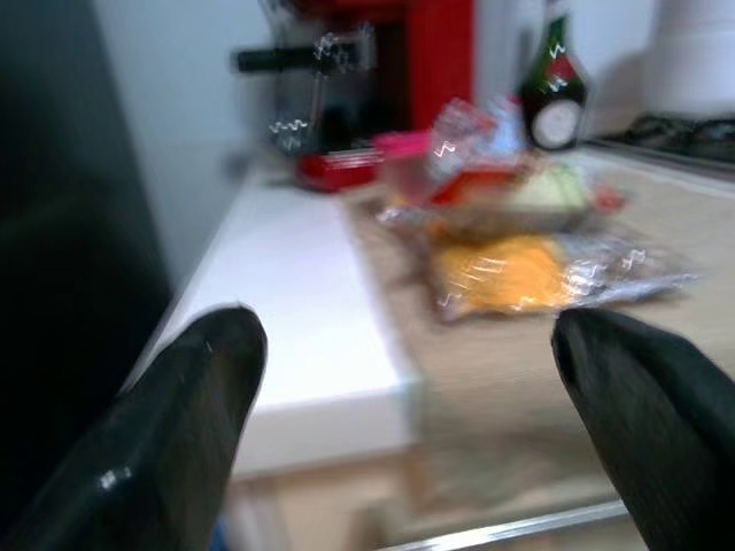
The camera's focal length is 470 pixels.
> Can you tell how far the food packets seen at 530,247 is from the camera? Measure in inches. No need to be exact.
around 10 inches
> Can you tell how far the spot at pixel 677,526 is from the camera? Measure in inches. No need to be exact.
around 3 inches
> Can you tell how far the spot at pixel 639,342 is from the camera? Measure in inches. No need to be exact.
around 3 inches
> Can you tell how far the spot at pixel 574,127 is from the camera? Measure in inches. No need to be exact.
around 25 inches
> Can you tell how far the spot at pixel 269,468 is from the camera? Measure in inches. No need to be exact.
around 8 inches
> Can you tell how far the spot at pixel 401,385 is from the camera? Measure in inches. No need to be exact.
around 8 inches
